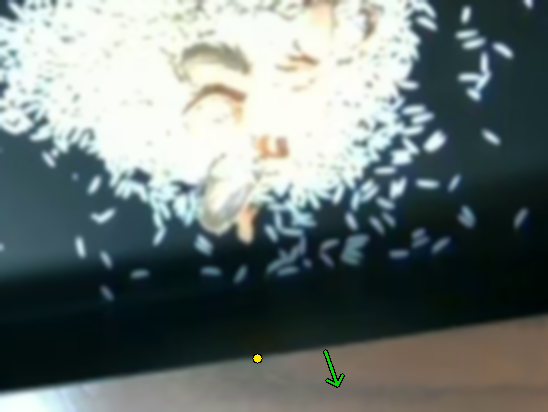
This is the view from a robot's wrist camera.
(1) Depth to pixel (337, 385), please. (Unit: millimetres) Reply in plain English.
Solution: The camera is 323 mm from pixel (337, 385).
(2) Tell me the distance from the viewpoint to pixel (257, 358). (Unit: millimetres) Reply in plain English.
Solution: About 285 mm.
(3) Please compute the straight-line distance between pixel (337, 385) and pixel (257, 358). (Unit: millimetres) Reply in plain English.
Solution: Approximately 49 mm.
